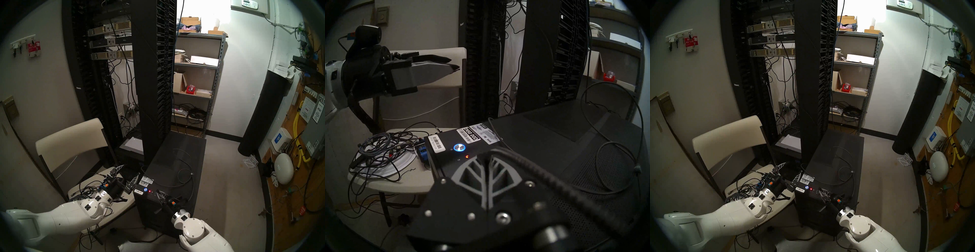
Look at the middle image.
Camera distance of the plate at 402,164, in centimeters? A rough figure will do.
40 cm
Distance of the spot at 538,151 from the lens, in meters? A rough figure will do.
0.19 m
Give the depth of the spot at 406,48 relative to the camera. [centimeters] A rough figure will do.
72 cm
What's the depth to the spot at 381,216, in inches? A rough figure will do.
22 in
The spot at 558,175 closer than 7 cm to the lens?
Nope
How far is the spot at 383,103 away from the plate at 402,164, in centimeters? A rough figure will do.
62 cm
